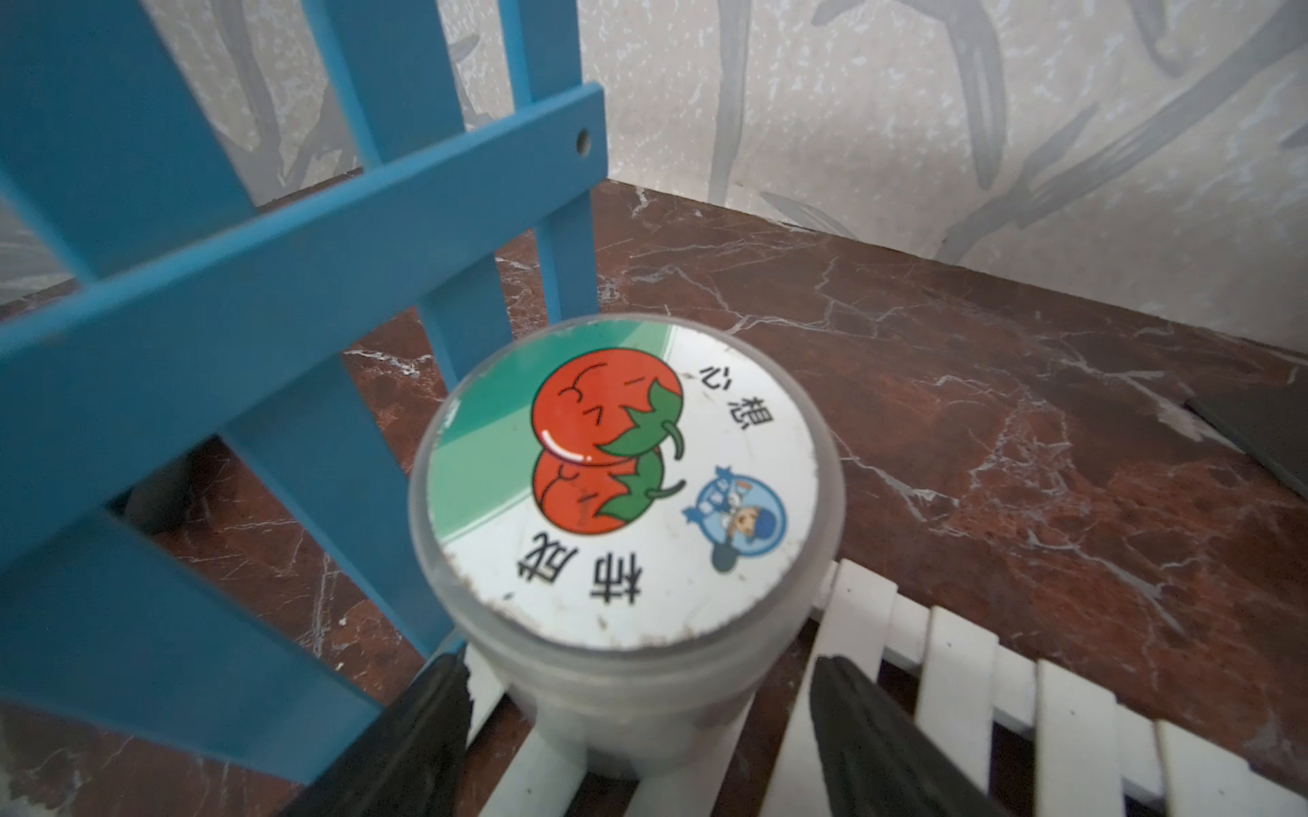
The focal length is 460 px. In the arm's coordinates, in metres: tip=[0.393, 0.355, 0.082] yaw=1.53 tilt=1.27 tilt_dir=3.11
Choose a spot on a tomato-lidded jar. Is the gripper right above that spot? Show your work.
Tomato-lidded jar: pixel (629, 483)
Spot straight below the gripper: (642, 674)
Error right in the image ≈ -0.002 m
Error up in the image ≈ 0.019 m
Image right, in the arm's axes = (cos(yaw), sin(yaw)) = (cos(1.53), sin(1.53)) = (0.041, 0.999)
Image up, in the arm's axes = (-sin(yaw), cos(yaw)) = (-0.999, 0.041)
Move = error right × image right + error up × image up = -0.002 × (0.041, 0.999) + 0.019 × (-0.999, 0.041) = (-0.019, -0.001) m
New position = tip + move = (0.393, 0.355) + (-0.019, -0.001) = (0.374, 0.354) m
Distance to move = √((-0.019)² + (-0.001)²) = 0.019 m
Lined up (within 0.02 m)? 0.019 < 0.02, so yes
